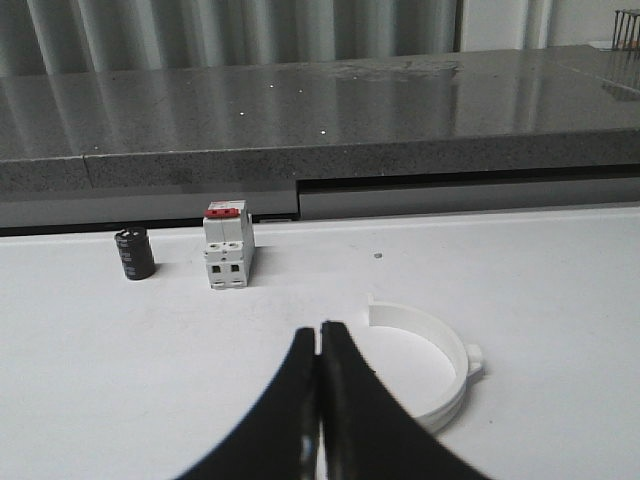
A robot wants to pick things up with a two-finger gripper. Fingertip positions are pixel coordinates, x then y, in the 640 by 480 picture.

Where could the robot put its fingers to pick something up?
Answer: [[423, 350], [466, 343]]

